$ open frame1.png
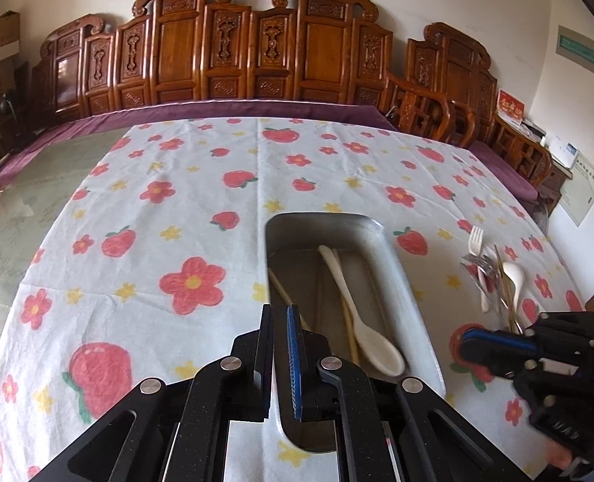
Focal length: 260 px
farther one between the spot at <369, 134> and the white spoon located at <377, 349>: the spot at <369, 134>
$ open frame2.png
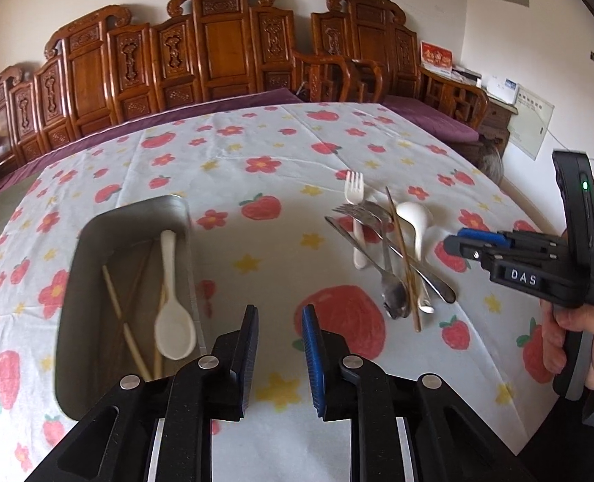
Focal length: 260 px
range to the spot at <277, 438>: 14.2 centimetres
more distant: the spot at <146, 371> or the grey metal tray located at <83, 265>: the grey metal tray located at <83, 265>
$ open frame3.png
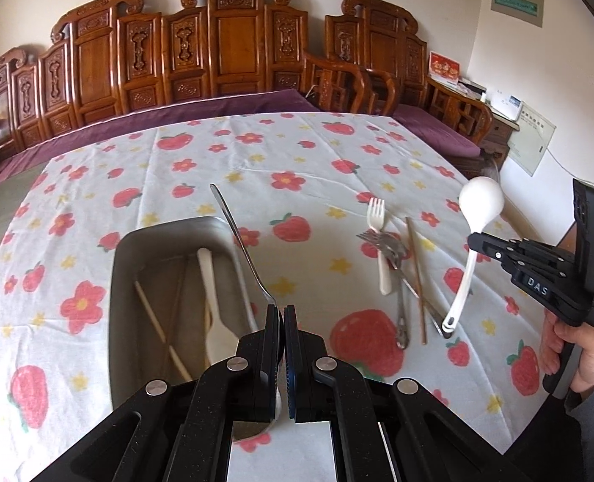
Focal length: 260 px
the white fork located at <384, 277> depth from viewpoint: 28.9 centimetres
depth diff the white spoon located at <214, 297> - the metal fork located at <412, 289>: -4.3 centimetres
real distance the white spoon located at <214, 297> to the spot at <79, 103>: 132.8 centimetres
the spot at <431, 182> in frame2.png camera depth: 38.5 centimetres
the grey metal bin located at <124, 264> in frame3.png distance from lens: 22.4 centimetres
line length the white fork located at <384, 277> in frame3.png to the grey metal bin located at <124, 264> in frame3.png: 28.7 centimetres
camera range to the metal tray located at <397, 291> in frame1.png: 22.5 centimetres
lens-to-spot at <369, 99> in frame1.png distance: 114.5 centimetres
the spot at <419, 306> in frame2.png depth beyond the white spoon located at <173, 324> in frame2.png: 2.9 centimetres
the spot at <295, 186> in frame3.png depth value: 39.8 centimetres
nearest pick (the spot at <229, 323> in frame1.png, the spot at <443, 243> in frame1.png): the spot at <229, 323> in frame1.png
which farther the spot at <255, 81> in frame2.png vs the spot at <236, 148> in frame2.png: the spot at <255, 81> in frame2.png
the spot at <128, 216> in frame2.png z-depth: 23.4 centimetres
